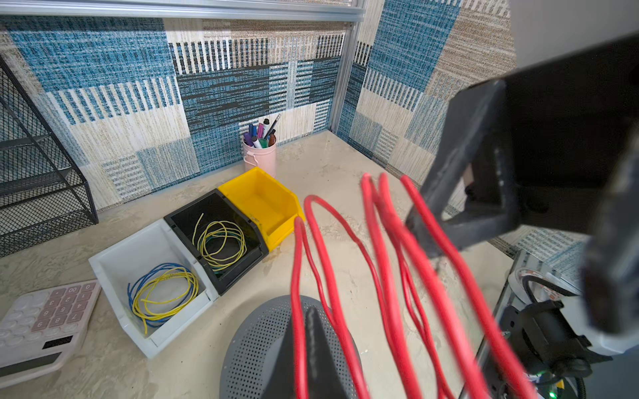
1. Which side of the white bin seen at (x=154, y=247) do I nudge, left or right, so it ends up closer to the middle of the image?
left
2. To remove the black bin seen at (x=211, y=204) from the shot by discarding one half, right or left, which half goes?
left
